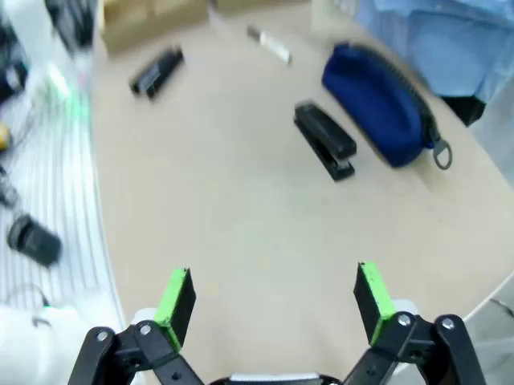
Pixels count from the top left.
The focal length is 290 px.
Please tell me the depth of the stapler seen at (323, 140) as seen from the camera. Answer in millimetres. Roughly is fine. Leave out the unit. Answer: 358
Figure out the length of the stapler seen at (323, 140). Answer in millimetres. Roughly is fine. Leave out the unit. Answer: 123
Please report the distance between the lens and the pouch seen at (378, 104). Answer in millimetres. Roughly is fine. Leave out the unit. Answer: 367
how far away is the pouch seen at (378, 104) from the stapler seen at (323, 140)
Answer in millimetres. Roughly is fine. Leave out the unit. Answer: 102
